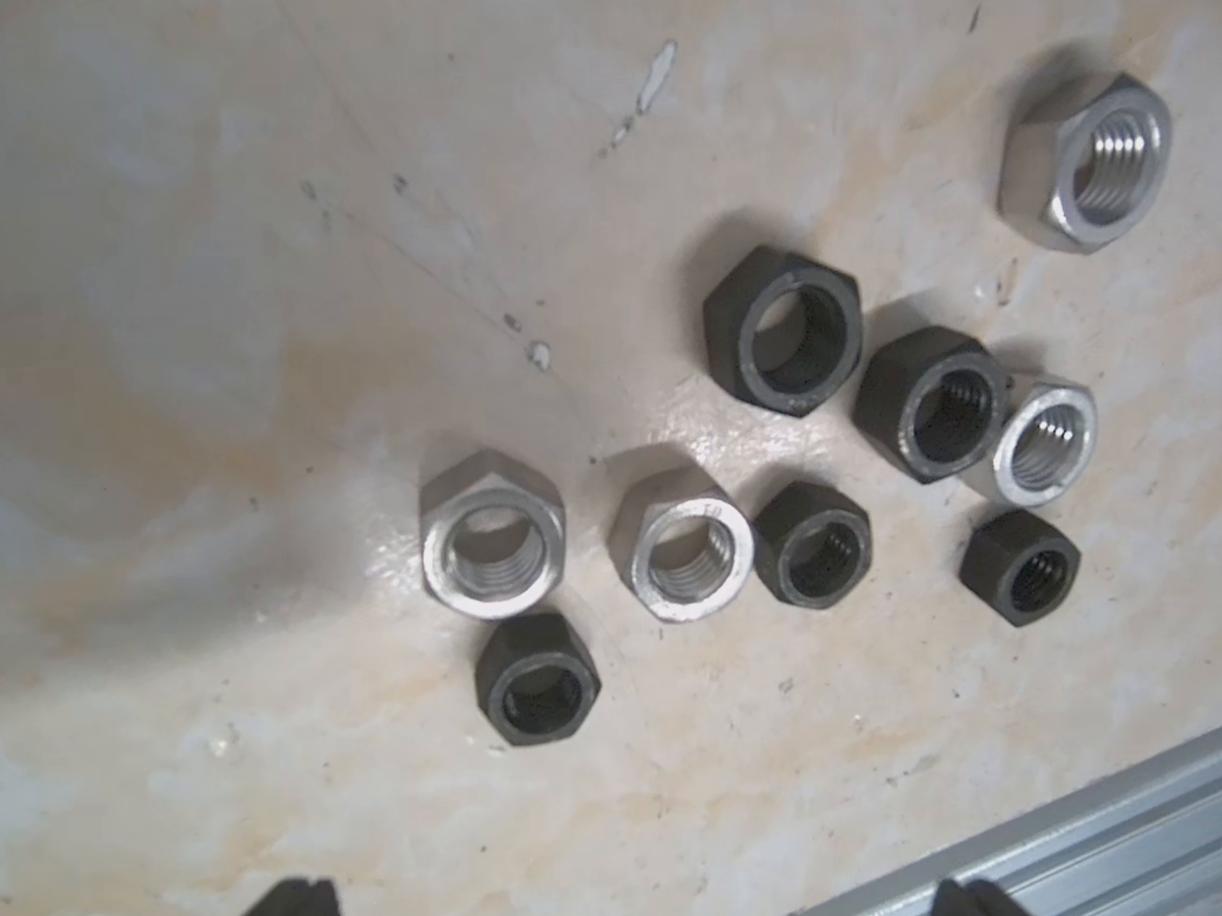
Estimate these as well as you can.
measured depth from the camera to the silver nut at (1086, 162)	0.128 m
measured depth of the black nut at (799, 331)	0.124 m
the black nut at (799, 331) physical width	0.028 m
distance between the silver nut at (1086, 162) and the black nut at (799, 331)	0.059 m
